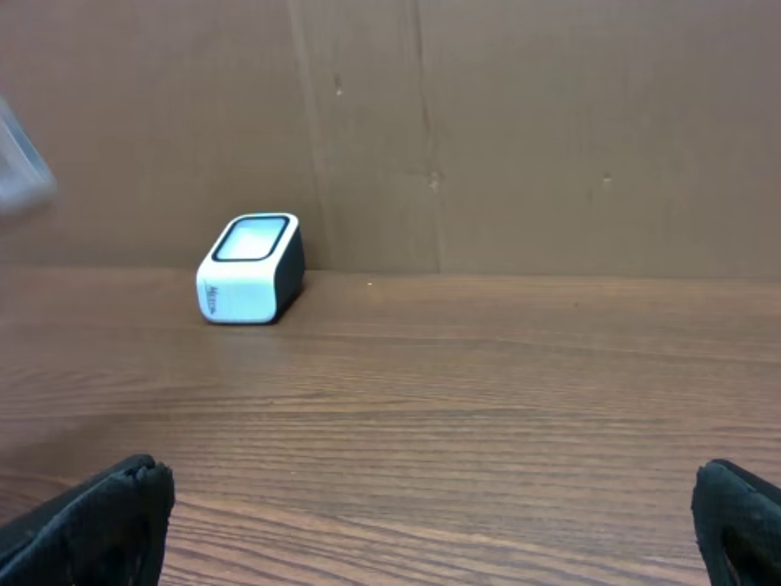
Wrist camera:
true width of the white barcode scanner near (254, 266) (centimetres): 11.1
